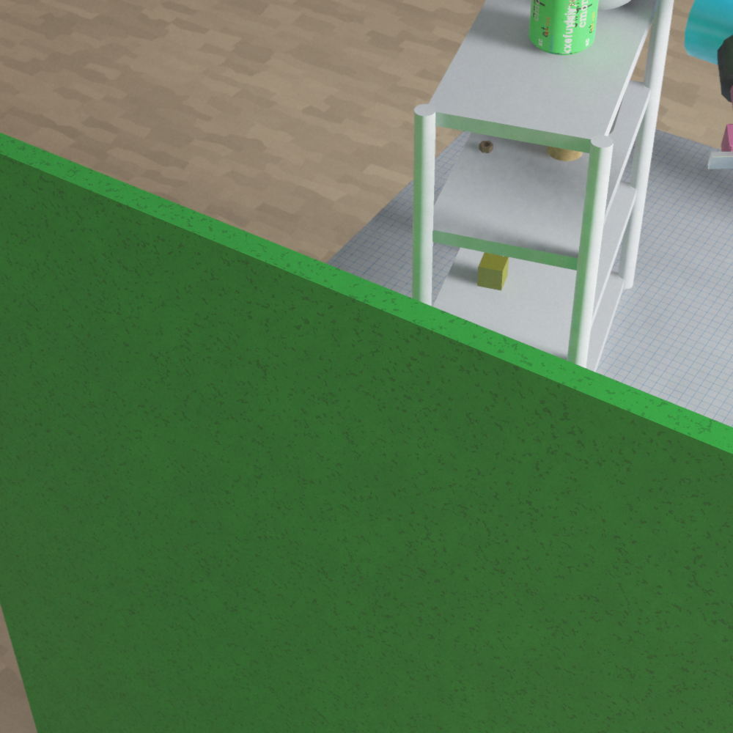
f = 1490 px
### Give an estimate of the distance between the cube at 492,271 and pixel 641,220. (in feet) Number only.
0.9

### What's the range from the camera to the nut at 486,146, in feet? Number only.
5.1

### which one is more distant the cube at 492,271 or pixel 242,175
pixel 242,175

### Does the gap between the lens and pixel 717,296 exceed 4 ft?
Yep.

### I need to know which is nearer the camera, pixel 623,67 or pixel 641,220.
pixel 623,67

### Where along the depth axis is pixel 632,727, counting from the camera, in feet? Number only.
3.5

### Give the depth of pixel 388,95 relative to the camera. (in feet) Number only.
11.6

